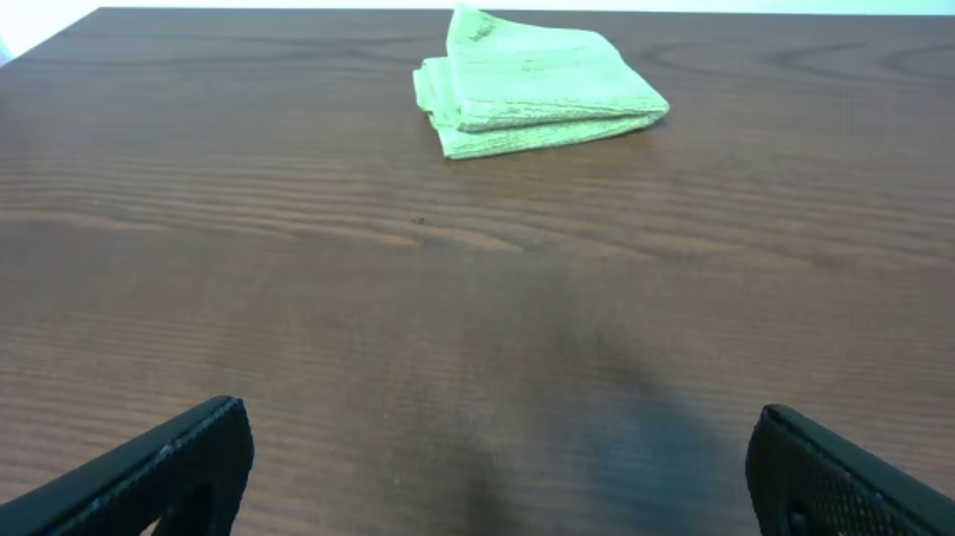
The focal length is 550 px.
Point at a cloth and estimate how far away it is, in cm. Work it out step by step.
Location: (530, 86)
Opposite edges: (417, 89), (622, 60)
Size in pixels = √((622 − 417)² + (89 − 60)²) = 207 px
Physical size ≈ 15.4 cm
Depth = focal length × physical size / size in pixels = 550 × 15.4 / 207 = 40.9 cm
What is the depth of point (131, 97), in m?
0.459
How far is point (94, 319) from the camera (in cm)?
28.7
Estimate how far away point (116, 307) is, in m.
0.292
